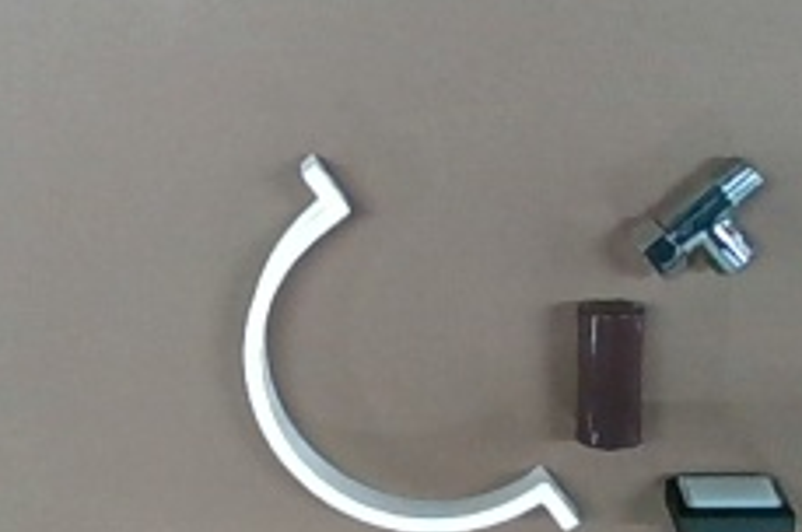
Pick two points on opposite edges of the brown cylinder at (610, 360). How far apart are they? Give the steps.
Real size ≈ 6.4 cm
Edge pixels: (608, 449), (612, 302)
Size in the image = sqrt((612 - 608)^2 + (449 - 302)^2) = 147 px
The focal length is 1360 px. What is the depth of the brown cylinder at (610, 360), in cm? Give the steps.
Depth = focal length * real size / size in the image = 1360 * 6.4 / 147 = 59.2 cm
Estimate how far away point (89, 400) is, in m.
0.626
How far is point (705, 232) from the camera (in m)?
0.573
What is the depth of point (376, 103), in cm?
58.9
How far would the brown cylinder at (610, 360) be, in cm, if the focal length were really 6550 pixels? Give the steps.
Depth = focal length * real size / size in the image = 6550 * 6.4 / 147 = 285.2 cm
